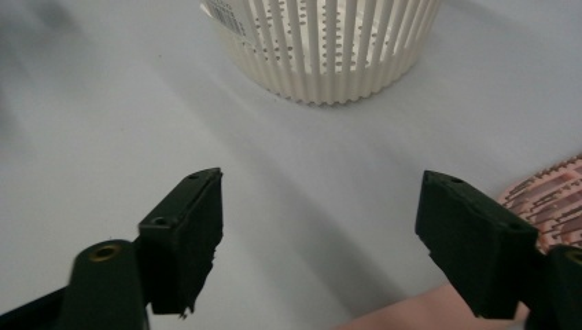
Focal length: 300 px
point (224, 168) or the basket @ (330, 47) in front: The basket @ (330, 47)
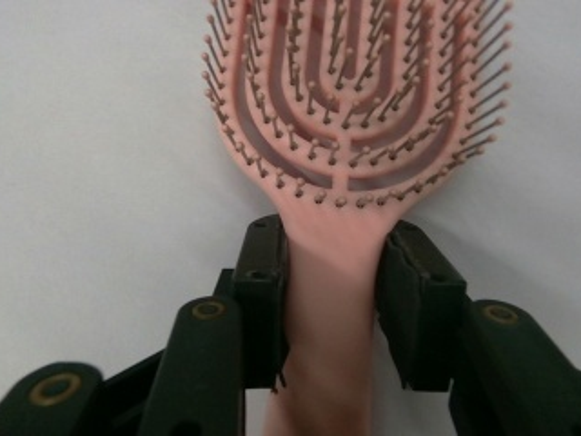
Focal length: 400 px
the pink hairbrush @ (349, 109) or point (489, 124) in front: The pink hairbrush @ (349, 109)
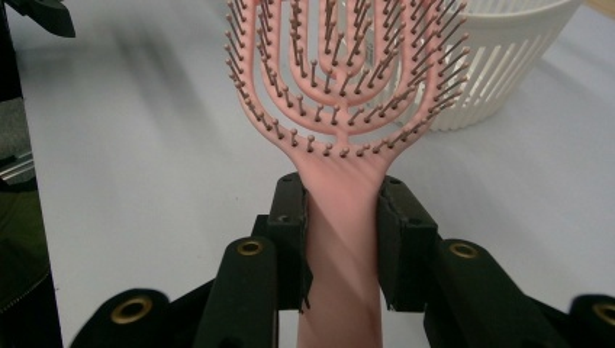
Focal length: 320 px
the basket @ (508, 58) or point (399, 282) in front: Point (399, 282)
